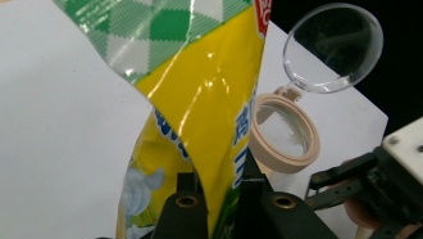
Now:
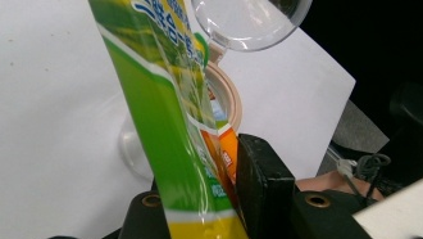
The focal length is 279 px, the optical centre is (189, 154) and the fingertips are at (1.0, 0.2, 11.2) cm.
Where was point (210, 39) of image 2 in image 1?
[292, 83]
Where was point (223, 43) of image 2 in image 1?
[303, 86]
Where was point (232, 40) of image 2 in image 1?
[312, 85]
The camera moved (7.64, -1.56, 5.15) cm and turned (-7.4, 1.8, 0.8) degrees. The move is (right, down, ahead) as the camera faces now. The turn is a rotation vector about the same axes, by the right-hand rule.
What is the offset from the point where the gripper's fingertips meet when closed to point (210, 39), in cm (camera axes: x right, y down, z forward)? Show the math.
Same point in image 1: (292, 83)
Lens distortion: small
Without the rotation = (292, 83) rotated by (7.4, -1.8, -0.8) degrees = (285, 43)
Shift in x = 285 - 210 = 75 px
Pixels from centre = 285 - 189 = 96 px
Depth = (focal length × move right - pixels from centre × move ahead) / shift = (279 × 7.64 - 96 × 5.15) / 75 = (2131.56 - 494.4) / 75 = 1637.16 / 75 = 21.8 cm
Right of the camera = (x - centre x) × depth / focal length = (210 - 189) × 21.8 / 279 = 1.6 cm
Down from the camera = (y - centre y) × depth / focal length = (39 - 154) × 21.8 / 279 = -9.0 cm
Offset = (right, down, depth) - fingertips = (1.6, -9.0, 21.8) - (1.0, 0.2, 11.2) = (0.6, -9.2, 10.6) cm
Is that point where the fingertips would close? no
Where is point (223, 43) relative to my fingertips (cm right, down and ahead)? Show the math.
Same point in image 1: (303, 86)
Lens distortion: small
Without the rotation = (303, 86) rotated by (7.4, -1.8, -0.8) degrees = (296, 46)
Shift in x = 296 - 223 = 73 px
Pixels from centre = 296 - 189 = 107 px
Depth = (focal length × move right - pixels from centre × move ahead) / shift = (279 × 7.64 - 107 × 5.15) / 73 = (2131.56 - 551.05) / 73 = 1580.51 / 73 = 21.7 cm
Right of the camera = (x - centre x) × depth / focal length = (223 - 189) × 21.7 / 279 = 2.6 cm
Down from the camera = (y - centre y) × depth / focal length = (43 - 154) × 21.7 / 279 = -8.6 cm
Offset = (right, down, depth) - fingertips = (2.6, -8.6, 21.7) - (1.0, 0.2, 11.2) = (1.6, -8.8, 10.5) cm
Is that point where the fingertips would close? no
